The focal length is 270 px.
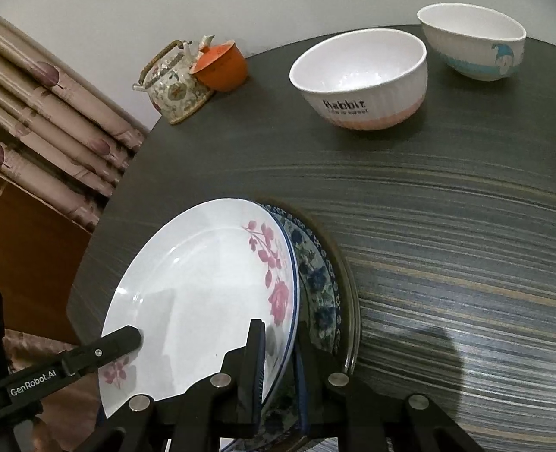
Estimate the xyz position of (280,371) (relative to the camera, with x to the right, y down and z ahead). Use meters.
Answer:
(0.001, 0.054, 0.090)

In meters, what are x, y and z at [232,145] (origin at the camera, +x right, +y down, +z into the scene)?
(-0.052, -0.095, 0.298)

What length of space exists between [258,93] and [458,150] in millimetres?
272

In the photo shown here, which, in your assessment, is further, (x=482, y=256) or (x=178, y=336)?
(x=178, y=336)

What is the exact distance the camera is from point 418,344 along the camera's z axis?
0.118 meters

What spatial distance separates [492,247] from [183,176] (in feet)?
1.083

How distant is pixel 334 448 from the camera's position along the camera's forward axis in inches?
4.22

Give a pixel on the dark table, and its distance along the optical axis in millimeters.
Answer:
[470,248], 127 millimeters

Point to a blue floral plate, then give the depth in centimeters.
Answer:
(321, 296), 13.7 centimeters

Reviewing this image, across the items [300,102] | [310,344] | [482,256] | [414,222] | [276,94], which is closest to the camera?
[310,344]

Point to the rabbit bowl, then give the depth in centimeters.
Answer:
(358,78), 21.8 centimeters

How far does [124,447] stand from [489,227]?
19.7cm

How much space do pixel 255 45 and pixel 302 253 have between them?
0.456 m

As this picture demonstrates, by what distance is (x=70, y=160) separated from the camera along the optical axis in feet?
2.168

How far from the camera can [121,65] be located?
549 mm

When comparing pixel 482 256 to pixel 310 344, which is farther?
pixel 482 256

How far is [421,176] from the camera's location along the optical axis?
16.5cm

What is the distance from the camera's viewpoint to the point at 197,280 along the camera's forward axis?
170 millimetres

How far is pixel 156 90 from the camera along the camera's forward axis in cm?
38.4

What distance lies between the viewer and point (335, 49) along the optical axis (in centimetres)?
20.6
